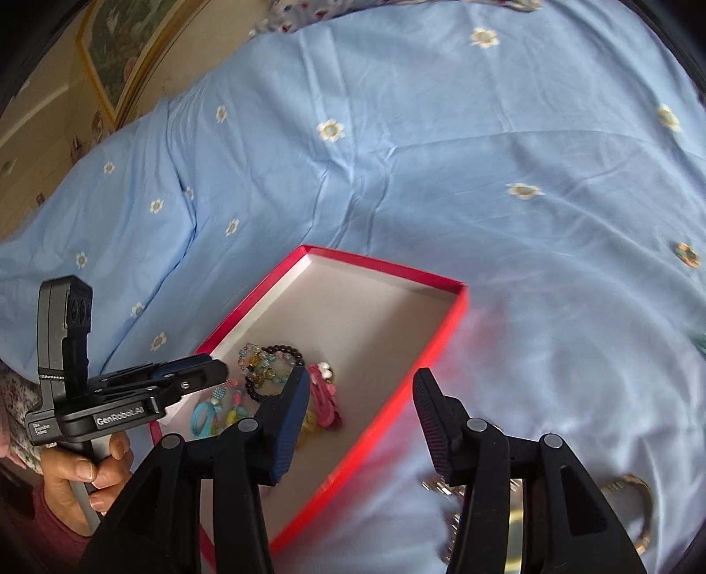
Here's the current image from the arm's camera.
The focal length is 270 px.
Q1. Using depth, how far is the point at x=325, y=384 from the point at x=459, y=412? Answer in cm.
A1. 13.6

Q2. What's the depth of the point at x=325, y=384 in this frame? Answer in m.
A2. 0.202

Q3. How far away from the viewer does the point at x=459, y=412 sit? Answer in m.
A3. 0.082

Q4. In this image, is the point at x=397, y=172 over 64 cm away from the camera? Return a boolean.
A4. false

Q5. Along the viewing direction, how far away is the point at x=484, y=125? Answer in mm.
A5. 308

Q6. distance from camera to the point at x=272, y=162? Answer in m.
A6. 0.485

